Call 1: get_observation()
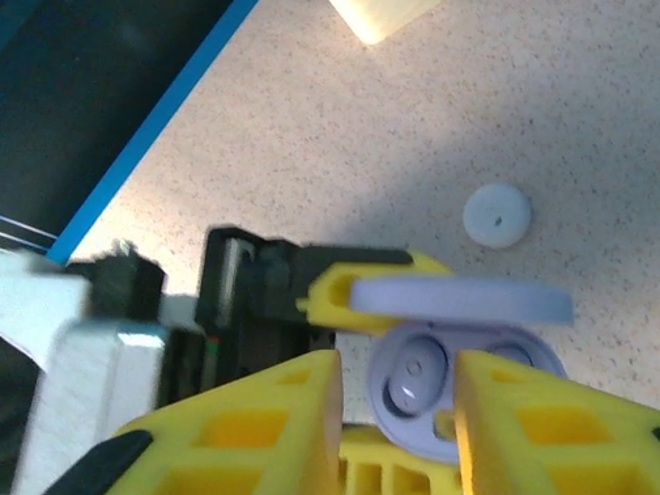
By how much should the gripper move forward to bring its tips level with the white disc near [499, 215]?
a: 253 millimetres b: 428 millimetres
a
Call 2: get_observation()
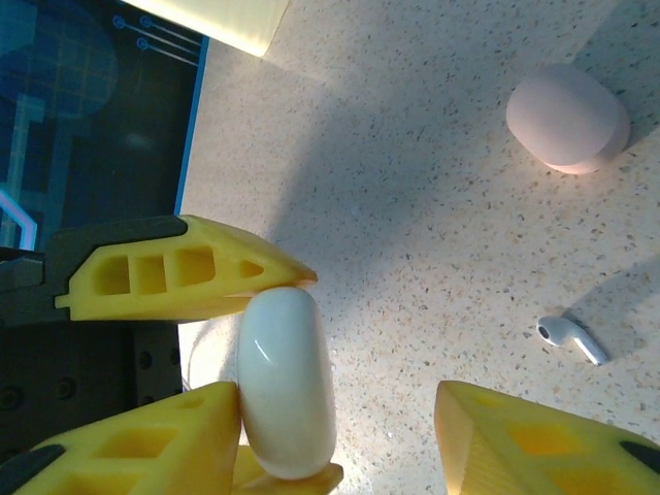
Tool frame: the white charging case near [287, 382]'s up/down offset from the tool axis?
up: 10 millimetres
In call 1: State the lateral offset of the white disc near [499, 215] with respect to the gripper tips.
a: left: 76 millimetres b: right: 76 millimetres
b
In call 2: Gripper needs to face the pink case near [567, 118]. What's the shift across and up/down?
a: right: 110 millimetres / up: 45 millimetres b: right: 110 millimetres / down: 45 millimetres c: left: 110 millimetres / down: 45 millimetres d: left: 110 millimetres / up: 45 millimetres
a
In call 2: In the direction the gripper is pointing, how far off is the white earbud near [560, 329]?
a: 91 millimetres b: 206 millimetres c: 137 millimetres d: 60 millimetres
a
